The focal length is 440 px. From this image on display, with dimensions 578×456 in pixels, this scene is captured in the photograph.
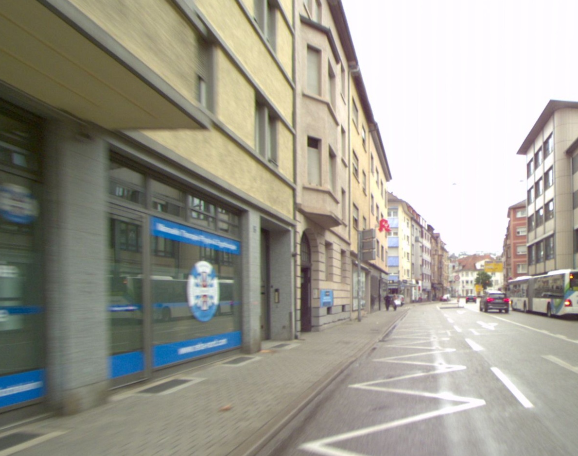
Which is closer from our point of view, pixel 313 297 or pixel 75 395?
pixel 75 395

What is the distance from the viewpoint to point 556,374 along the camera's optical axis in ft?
23.8

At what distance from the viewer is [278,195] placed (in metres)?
13.5

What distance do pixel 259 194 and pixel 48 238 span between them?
21.2ft

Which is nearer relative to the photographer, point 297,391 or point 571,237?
point 297,391

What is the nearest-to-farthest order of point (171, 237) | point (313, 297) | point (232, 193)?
point (171, 237), point (232, 193), point (313, 297)

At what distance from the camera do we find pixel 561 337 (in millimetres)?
12876

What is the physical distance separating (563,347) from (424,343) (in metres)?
4.57

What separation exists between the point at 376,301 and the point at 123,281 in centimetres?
2965

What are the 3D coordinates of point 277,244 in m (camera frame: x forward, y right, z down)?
(14.37, -0.22, 0.52)

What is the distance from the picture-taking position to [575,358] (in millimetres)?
8632

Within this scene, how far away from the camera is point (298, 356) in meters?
11.2

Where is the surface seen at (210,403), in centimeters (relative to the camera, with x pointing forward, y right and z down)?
(670, -108, 253)

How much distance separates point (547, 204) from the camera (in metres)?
38.3

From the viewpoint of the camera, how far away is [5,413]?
537cm

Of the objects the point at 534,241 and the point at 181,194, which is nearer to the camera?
the point at 181,194

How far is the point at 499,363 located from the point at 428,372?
1.74 m

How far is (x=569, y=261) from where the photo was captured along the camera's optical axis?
32940 mm

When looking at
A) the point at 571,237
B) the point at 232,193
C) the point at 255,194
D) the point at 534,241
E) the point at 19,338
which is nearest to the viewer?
the point at 19,338

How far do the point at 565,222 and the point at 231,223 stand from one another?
3317 cm

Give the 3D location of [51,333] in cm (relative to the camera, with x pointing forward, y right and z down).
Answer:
(582, -251, 123)

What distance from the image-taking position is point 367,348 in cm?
1286

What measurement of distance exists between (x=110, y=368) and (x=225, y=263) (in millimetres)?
4598
